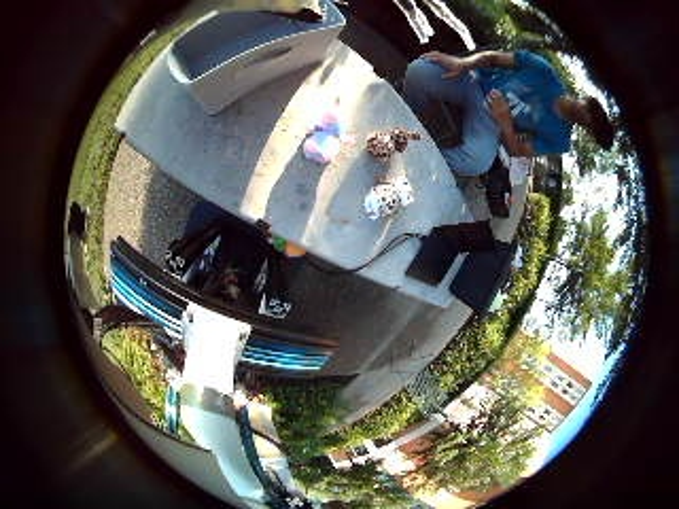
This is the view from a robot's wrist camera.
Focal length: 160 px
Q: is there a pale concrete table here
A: Yes
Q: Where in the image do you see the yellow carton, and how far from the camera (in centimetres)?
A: I don't see the yellow carton anywhere in the frame.
